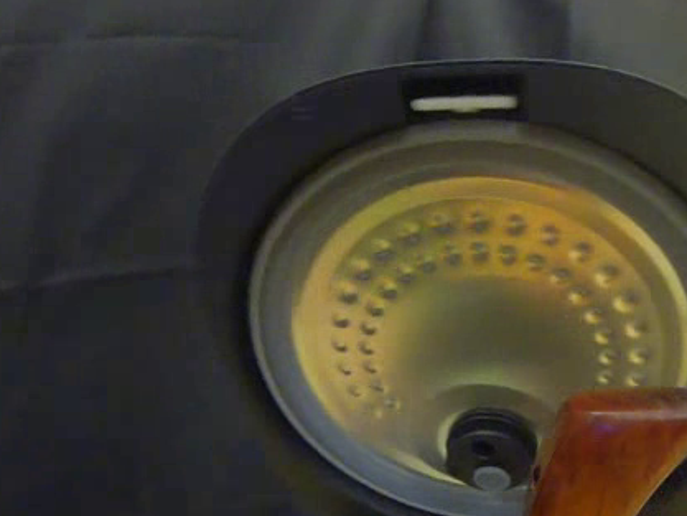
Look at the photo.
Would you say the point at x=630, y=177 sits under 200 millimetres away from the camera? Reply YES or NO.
YES.
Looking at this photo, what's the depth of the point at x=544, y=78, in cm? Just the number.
14.2
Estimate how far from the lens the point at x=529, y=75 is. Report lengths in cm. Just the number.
14.4
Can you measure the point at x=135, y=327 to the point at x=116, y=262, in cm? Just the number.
11.7
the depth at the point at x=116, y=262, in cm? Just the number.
79.6
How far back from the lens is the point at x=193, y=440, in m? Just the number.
0.790
